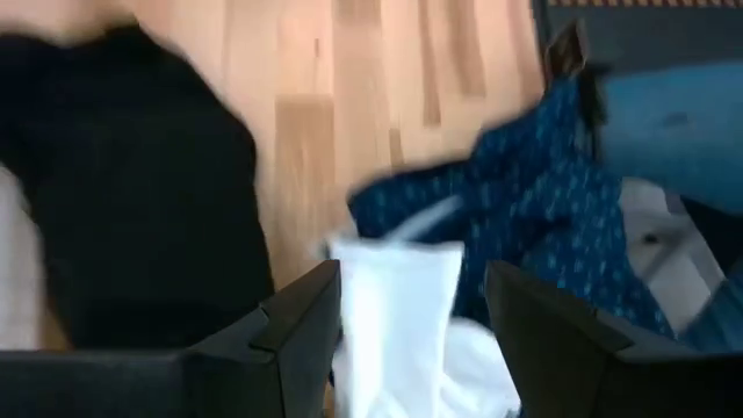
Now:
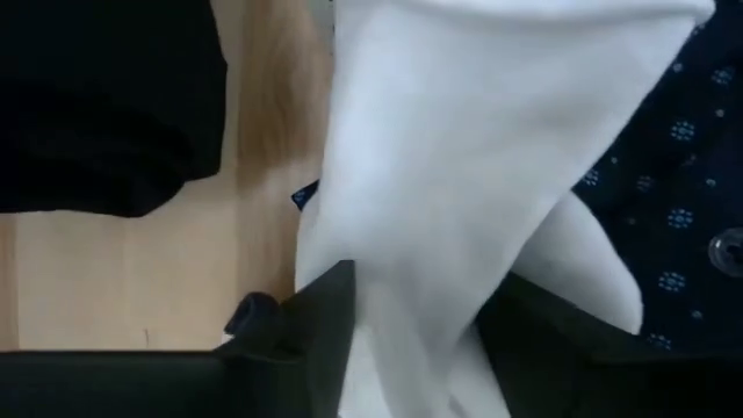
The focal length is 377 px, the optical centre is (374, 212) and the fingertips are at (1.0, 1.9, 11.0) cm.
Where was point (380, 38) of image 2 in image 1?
[361, 283]
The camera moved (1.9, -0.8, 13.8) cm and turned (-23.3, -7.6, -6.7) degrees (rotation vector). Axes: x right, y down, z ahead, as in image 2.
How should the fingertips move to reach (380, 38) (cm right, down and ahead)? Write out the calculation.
In image 1: (361, 283)
Lens distortion: small
Without the rotation = (361, 283) rotated by (23.3, 7.6, 6.7) degrees = (413, 129)
Disparity in y = 129 - 38 = 91 px
Pixels from centre = 129 - 212 = -83 px
Depth = (focal length * move down - pixels from centre * move ahead) / disparity = (377 * (-0.8) - (-83) * 13.8) / 91 = (-301.6 - (-1145.4)) / 91 = 843.8 / 91 = 9.3 cm
Right of the camera = (x - centre x) * depth / focal length = (380 - 374) * 9.3 / 377 = 0.1 cm
Down from the camera = (y - centre y) * depth / focal length = (38 - 212) * 9.3 / 377 = -4.3 cm
From the fingertips = (right, down, depth) - fingertips = (0.1, -4.3, 9.3) - (1.0, 1.9, 11.0) = (-0.9, -6.2, -1.7) cm
Between the fingers? no
